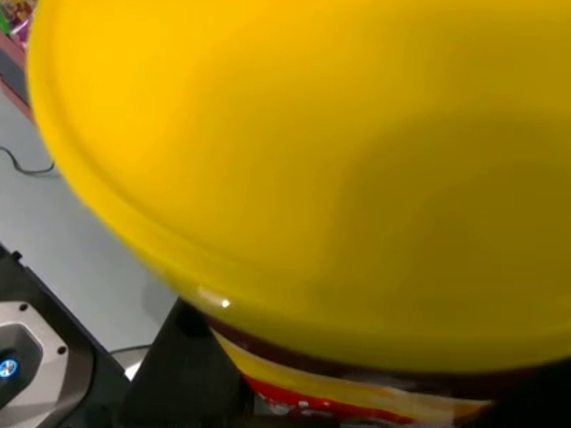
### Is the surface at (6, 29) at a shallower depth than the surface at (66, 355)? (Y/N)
N

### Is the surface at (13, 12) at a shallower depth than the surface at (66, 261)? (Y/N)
Y

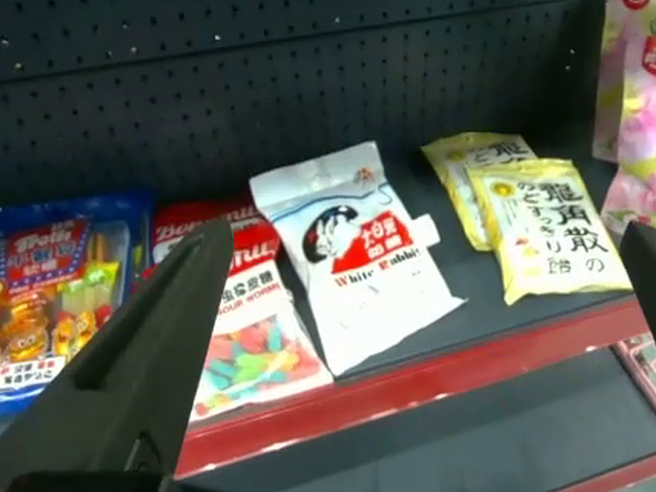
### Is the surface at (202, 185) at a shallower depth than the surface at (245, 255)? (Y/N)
N

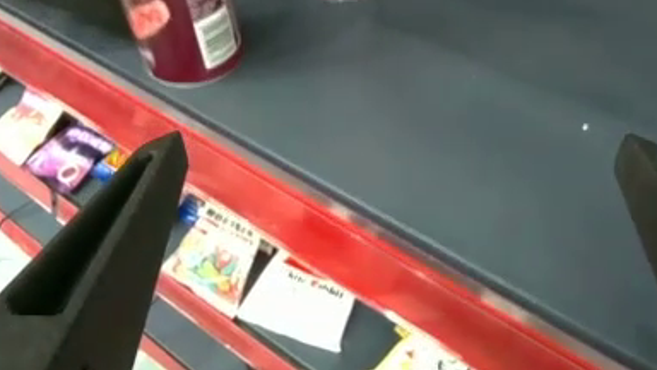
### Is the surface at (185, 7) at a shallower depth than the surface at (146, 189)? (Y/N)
N

